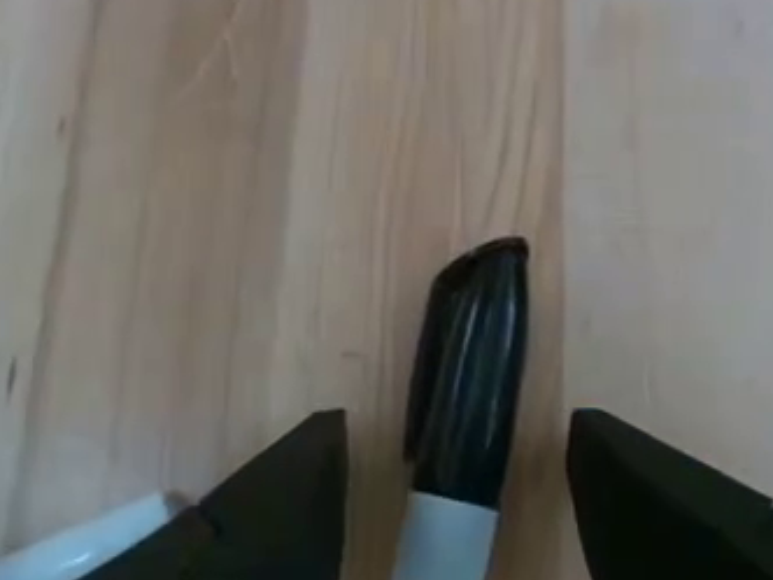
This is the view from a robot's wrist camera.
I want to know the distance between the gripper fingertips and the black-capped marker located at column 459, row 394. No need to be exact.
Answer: 0.02 meters
